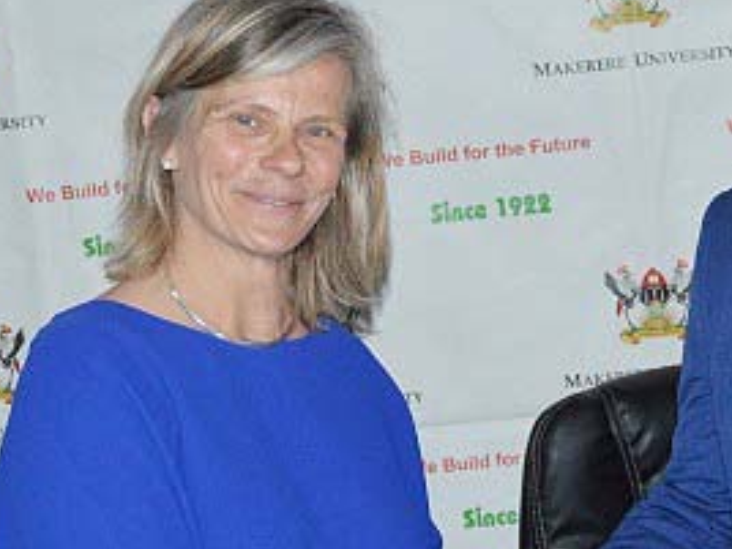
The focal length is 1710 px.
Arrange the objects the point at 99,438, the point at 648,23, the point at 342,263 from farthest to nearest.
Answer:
1. the point at 648,23
2. the point at 342,263
3. the point at 99,438

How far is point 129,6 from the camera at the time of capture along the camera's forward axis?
385 cm

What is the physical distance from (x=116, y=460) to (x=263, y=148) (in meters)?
0.50

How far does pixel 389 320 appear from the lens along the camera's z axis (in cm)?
386

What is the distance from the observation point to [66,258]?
3.94 metres

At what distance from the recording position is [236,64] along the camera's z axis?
2399mm

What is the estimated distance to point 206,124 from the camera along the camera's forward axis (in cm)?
244

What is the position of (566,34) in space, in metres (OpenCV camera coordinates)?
(0.44, -0.53, 3.73)

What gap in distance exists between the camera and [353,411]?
2.55 meters

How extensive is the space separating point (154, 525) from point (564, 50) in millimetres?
1878

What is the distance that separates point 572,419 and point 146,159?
1.00 meters

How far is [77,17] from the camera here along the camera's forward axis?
12.7 ft

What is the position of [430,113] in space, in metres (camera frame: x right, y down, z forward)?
(0.14, -0.36, 3.79)

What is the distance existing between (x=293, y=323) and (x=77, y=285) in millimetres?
1442

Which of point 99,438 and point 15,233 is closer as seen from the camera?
point 99,438

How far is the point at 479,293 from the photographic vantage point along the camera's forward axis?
383 centimetres

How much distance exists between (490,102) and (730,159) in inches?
21.5

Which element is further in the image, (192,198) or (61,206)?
(61,206)

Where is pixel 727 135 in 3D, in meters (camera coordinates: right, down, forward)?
(0.80, -0.31, 3.73)

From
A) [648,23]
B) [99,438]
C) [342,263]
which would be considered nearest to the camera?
[99,438]

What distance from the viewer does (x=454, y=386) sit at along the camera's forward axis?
3853 millimetres

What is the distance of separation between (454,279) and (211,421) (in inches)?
62.2
